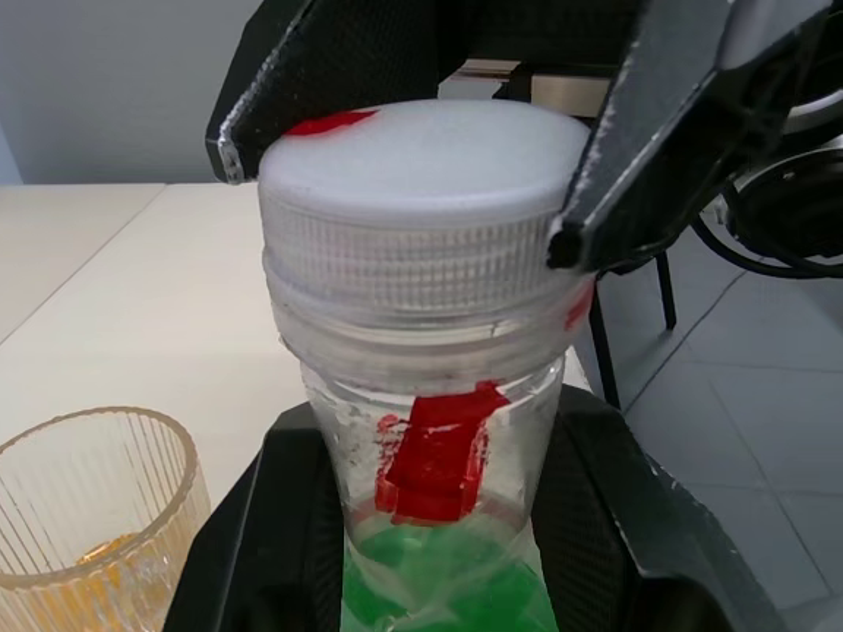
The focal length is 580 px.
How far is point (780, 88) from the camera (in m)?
0.062
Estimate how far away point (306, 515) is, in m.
0.062
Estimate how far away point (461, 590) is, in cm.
8.9
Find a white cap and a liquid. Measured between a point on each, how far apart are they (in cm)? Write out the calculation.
White cap: at (409, 211), depth ≈ 5.1 cm
Liquid: at (454, 625), depth ≈ 9.4 cm
Offset in the image plane ≈ 5.8 cm
Depth offset = 9.4 - 5.1 = 4.3 cm
Total distance = √(offset in the image plane² + depth offset²) = √(5.8² + 4.3²) = 7.2 cm
